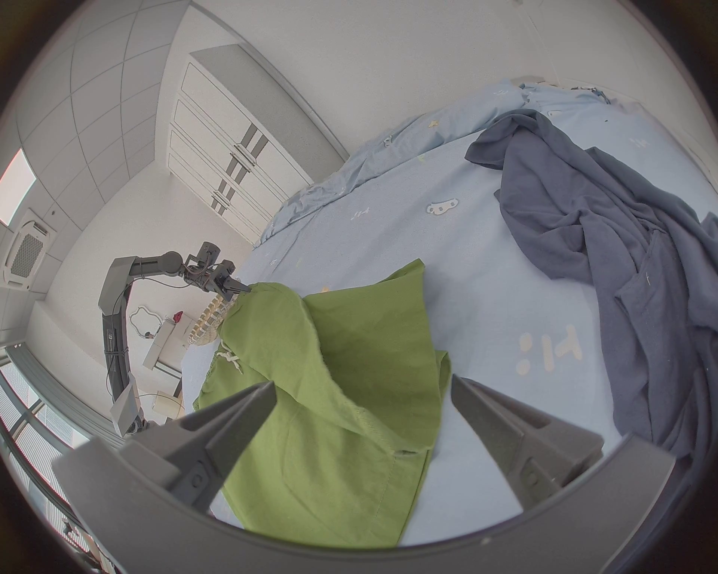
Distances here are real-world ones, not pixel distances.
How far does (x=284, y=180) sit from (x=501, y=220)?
160.7 cm

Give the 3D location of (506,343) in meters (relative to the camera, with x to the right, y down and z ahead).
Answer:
(0.113, 0.043, 0.122)

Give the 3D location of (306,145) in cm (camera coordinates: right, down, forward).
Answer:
(-40.3, -110.0, 126.9)

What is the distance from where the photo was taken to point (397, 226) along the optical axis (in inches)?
12.32

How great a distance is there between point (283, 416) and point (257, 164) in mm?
1737

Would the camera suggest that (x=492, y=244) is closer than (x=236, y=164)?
Yes

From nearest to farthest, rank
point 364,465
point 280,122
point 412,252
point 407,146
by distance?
point 364,465 < point 412,252 < point 407,146 < point 280,122

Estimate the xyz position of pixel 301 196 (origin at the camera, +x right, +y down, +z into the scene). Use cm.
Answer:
(-30.4, -49.0, 96.3)

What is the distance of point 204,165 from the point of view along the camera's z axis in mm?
1404

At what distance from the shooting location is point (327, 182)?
2.394ft

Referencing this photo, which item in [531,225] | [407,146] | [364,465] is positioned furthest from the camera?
[407,146]

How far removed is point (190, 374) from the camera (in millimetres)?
596

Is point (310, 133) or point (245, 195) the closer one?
point (310, 133)

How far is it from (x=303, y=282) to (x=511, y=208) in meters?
0.38

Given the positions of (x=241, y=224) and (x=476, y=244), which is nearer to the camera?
(x=476, y=244)

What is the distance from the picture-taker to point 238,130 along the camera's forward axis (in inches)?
41.16

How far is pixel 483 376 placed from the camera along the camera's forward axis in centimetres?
12.0

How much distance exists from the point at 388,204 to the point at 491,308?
1.013ft

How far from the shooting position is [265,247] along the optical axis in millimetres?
1039

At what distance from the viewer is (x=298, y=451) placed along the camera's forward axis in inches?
5.95

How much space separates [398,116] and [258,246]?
4.640 feet

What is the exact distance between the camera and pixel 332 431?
0.15 m

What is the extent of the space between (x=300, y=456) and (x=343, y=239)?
377 millimetres
